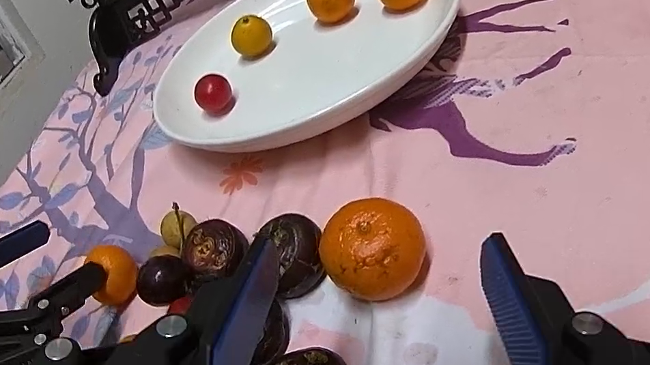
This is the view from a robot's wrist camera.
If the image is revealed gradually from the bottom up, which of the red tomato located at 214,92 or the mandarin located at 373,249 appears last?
The red tomato
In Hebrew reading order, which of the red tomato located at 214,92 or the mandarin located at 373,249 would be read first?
The mandarin
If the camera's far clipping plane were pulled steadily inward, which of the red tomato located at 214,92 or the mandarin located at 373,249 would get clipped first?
The red tomato
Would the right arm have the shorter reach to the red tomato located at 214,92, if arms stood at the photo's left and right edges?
No
